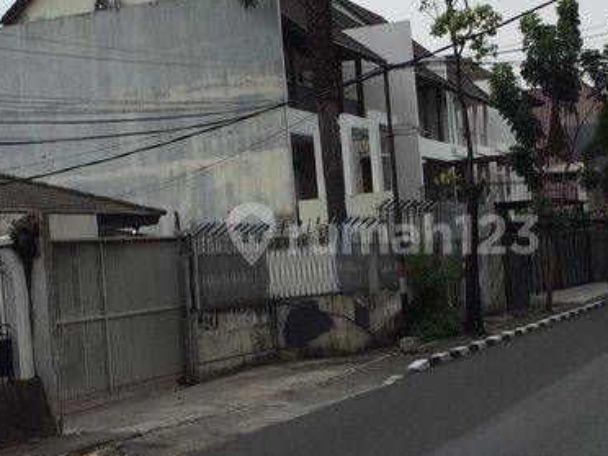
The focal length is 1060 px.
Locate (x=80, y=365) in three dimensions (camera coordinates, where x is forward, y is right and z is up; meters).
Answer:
(15.48, -3.18, -1.96)

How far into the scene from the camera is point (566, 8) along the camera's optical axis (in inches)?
1258

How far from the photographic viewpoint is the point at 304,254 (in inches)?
809

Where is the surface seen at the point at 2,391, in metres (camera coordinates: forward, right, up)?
(12.14, -3.35, -1.82)

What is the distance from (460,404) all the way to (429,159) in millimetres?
25635

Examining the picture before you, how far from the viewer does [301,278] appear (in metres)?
20.5

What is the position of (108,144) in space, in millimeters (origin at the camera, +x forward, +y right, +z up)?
(30706, -5517, 2363)

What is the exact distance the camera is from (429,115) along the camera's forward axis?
42.5 meters

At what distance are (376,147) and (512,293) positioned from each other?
6181mm

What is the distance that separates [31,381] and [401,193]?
23.2m

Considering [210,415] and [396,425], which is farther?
[210,415]

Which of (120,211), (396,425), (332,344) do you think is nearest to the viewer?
(396,425)

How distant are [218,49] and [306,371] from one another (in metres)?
13.7

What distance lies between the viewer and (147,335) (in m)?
17.0

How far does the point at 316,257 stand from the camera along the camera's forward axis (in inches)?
818

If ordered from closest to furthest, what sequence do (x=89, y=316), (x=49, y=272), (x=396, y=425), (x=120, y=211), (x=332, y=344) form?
(x=396, y=425) → (x=49, y=272) → (x=89, y=316) → (x=332, y=344) → (x=120, y=211)

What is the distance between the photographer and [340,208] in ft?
77.1

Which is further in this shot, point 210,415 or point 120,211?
point 120,211

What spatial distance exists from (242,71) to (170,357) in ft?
43.6

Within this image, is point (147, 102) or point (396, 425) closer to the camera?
point (396, 425)

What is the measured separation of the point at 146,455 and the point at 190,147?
19443mm

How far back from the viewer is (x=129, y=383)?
54.2 ft

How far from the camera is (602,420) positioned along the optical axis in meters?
9.99
